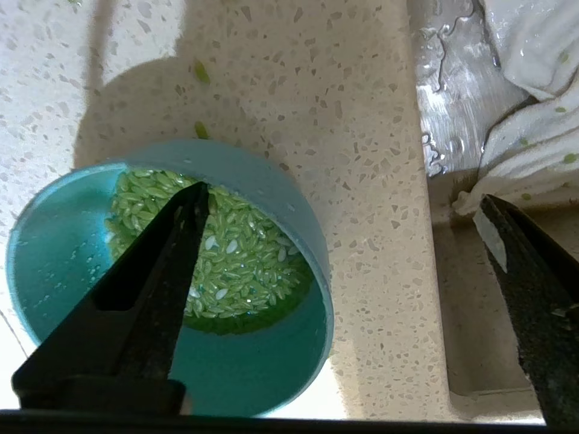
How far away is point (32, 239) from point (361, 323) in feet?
0.473

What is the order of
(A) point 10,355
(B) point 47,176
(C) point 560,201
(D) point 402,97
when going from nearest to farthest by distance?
1. (D) point 402,97
2. (B) point 47,176
3. (A) point 10,355
4. (C) point 560,201

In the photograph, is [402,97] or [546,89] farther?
[546,89]

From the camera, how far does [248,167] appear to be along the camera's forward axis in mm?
137

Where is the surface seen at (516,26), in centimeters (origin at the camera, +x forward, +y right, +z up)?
(27.4, 16.7, 14.0)

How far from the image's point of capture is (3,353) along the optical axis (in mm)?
244

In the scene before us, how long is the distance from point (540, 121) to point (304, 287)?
24.2cm

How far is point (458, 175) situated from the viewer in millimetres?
344

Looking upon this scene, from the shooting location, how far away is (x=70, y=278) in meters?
0.172

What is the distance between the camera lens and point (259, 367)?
0.610 ft

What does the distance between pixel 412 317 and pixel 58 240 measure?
15.9 cm

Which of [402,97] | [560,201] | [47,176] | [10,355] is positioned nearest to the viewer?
[402,97]

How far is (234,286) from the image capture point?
0.623 ft

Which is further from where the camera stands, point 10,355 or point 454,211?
point 454,211

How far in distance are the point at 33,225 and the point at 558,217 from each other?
38.0 centimetres

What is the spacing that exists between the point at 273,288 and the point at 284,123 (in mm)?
78

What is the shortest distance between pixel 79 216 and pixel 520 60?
311mm

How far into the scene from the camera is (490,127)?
31.1cm

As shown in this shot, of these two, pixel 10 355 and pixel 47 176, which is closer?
pixel 47 176

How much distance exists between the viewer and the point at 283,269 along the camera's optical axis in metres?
0.181

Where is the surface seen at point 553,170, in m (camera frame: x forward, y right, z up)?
(0.306, 0.218, 0.039)

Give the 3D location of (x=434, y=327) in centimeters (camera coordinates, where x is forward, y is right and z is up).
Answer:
(18.2, 7.0, -5.3)

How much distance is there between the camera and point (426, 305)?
178 millimetres
